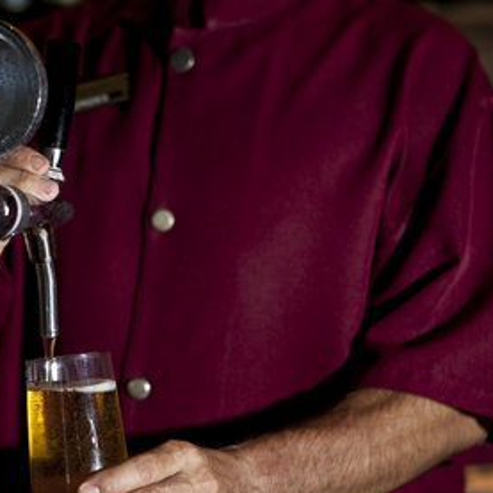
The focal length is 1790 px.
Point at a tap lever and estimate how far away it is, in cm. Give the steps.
Location: (59, 102)
Edges: (52, 178), (64, 40)
Size in pixels = sqrt((64 - 52)**2 + (178 - 40)**2) = 139 px
Real size ~ 11.6 cm
Depth = focal length * real size / size in pixels = 1790 * 11.6 / 139 = 149.4 cm
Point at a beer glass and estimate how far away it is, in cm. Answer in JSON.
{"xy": [70, 429], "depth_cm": 148.0}
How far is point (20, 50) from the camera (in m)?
1.322
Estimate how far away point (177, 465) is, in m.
1.488
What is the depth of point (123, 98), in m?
1.896
